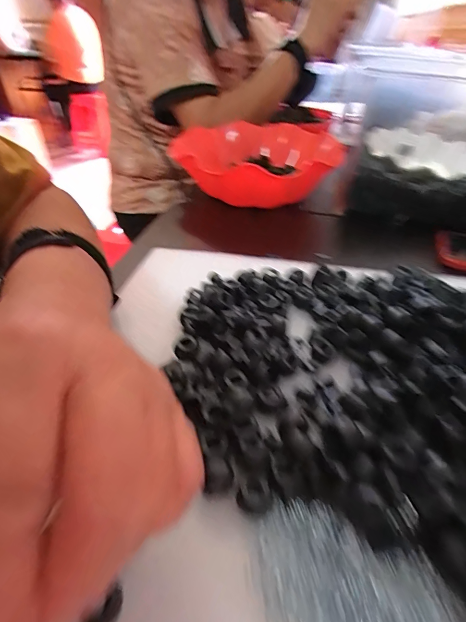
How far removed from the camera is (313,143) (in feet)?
1.653

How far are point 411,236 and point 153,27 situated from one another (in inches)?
19.69

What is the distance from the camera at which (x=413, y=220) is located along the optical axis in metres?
0.398

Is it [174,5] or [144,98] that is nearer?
[174,5]

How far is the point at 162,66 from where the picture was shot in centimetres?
55.1

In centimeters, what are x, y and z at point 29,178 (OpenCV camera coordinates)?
(-15.3, -9.9, 25.9)

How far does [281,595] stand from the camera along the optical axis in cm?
13.7

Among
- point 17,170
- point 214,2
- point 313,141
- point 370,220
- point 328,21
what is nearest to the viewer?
point 17,170

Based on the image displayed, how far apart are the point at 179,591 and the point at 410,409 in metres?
0.139

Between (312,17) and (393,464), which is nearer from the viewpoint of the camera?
(393,464)

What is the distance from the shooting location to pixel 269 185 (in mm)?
389

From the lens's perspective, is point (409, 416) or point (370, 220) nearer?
point (409, 416)

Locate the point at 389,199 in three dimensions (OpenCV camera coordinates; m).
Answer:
(0.180, -0.127, 0.395)

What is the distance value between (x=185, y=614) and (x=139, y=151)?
74.7 centimetres

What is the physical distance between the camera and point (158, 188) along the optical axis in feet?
2.490

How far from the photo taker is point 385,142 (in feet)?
1.753

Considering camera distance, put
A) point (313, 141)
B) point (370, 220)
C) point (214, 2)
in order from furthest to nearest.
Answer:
point (214, 2) > point (313, 141) > point (370, 220)

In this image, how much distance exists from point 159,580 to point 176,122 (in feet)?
2.116

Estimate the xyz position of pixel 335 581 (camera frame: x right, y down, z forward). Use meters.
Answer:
(0.040, 0.107, 0.136)

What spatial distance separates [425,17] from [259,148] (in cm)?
88.0

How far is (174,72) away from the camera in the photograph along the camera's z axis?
1.816ft

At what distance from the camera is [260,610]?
13.5 centimetres

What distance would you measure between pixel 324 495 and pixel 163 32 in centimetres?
64.9
